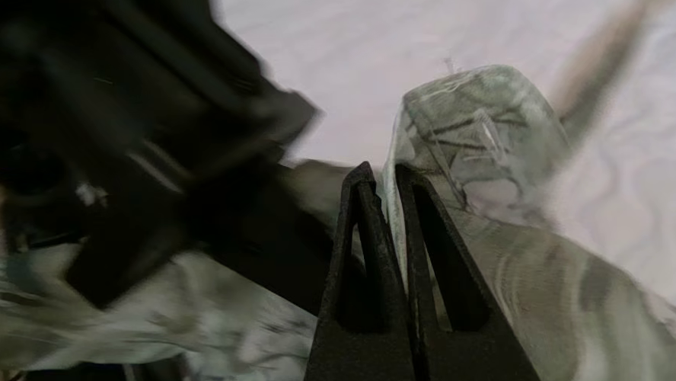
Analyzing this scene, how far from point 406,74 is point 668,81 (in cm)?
32.6

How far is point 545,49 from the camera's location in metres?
0.65

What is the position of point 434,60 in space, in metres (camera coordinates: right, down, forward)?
(0.137, -0.184, 0.694)

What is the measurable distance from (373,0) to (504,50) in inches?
9.15

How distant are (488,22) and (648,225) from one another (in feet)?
1.16

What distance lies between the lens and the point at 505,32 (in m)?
0.68

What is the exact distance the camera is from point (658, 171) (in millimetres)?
536

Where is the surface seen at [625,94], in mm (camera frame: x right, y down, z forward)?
(352, -118, 589)

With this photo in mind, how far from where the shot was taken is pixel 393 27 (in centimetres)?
74.2

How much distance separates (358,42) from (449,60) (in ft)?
0.48

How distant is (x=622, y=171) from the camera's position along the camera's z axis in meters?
0.55

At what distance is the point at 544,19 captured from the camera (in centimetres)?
67.0

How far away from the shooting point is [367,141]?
0.66 metres

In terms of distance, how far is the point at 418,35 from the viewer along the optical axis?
722mm

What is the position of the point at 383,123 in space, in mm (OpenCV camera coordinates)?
(62, -91, 667)

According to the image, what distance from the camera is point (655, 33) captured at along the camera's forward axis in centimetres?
61.2

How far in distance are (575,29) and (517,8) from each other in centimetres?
8.7
